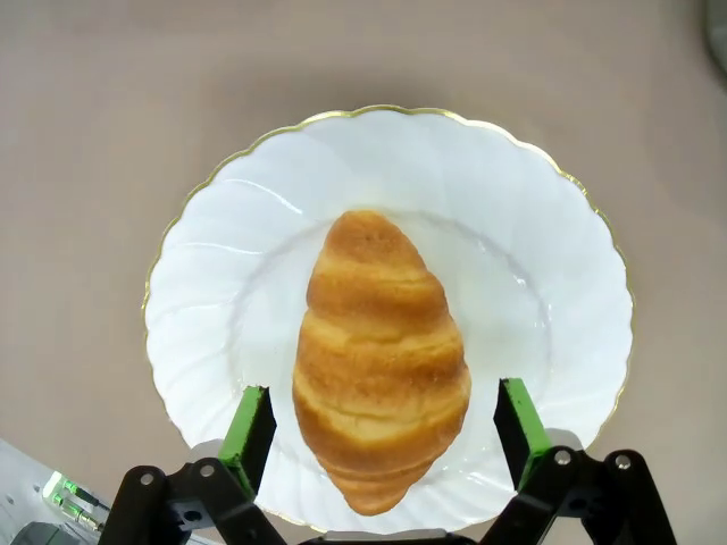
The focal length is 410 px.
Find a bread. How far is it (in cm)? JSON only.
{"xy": [382, 375], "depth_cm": 13.3}
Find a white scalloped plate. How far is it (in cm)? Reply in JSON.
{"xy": [524, 256], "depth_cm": 14.8}
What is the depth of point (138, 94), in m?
0.146
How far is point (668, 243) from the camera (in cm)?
15.3
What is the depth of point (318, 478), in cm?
19.5
